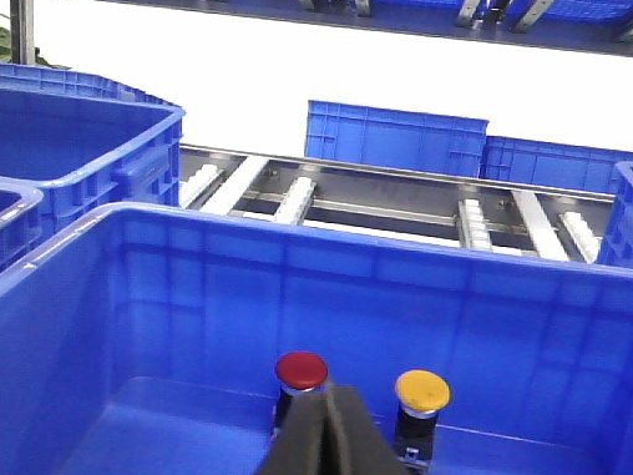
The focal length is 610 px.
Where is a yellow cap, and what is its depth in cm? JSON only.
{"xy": [424, 392], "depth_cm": 42.0}
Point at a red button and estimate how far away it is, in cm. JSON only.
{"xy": [302, 370], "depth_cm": 43.2}
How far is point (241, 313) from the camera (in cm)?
48.1
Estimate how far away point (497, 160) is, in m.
1.39
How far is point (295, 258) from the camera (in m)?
0.45
